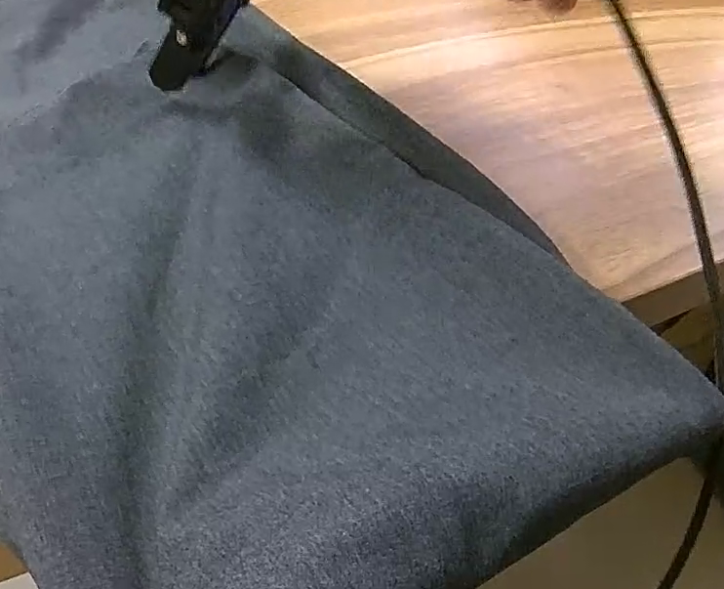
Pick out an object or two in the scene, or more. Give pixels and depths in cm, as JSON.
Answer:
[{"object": "grey trousers", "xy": [114, 235], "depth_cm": 25.0}]

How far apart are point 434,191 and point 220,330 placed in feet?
0.313

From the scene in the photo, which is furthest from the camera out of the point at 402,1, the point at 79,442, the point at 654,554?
the point at 654,554

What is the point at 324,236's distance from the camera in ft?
0.792

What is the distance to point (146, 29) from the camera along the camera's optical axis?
383 millimetres

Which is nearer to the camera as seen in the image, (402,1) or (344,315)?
(344,315)

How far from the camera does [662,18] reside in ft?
1.458

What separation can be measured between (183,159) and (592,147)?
0.187m

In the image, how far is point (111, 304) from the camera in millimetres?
227

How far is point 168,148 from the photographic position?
0.282 m

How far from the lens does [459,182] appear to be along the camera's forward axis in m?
0.275

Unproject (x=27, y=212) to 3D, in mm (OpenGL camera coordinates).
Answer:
(-126, 35, -263)

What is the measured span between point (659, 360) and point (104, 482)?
163 millimetres

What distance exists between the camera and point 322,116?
0.299 m

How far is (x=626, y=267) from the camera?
27.8cm

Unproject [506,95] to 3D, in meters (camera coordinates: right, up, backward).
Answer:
(0.076, 0.102, -0.364)

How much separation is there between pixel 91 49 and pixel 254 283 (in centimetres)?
23.3

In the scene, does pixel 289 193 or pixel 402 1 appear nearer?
pixel 289 193
